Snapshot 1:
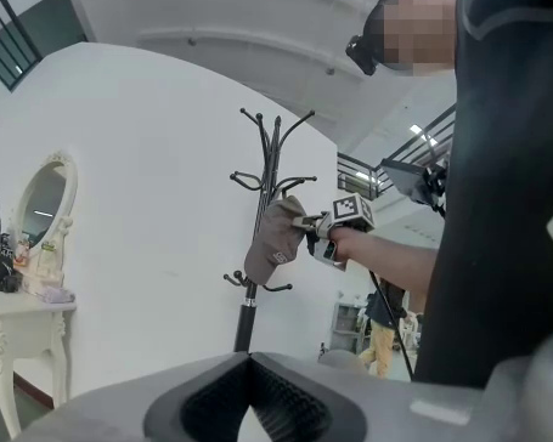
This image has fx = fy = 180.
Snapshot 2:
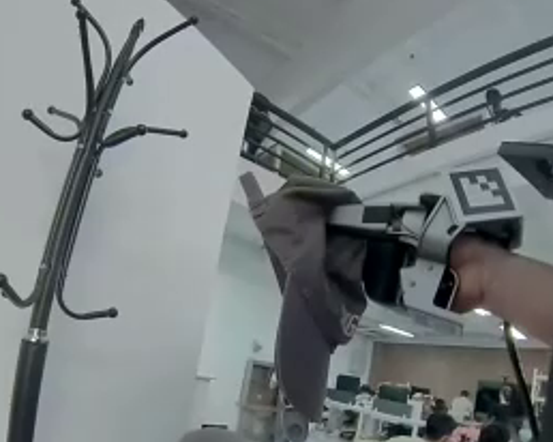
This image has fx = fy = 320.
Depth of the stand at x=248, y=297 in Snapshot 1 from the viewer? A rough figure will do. Approx. 54 centimetres
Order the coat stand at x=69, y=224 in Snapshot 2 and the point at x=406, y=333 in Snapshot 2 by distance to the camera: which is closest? The coat stand at x=69, y=224 in Snapshot 2
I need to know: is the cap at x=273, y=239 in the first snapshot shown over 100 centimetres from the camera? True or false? False
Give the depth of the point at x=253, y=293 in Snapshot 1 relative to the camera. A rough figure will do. Approx. 55 centimetres
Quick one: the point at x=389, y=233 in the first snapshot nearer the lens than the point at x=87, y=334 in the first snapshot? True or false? False
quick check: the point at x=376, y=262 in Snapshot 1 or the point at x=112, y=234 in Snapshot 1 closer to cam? The point at x=376, y=262 in Snapshot 1
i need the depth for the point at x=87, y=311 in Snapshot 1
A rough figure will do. Approx. 50 centimetres
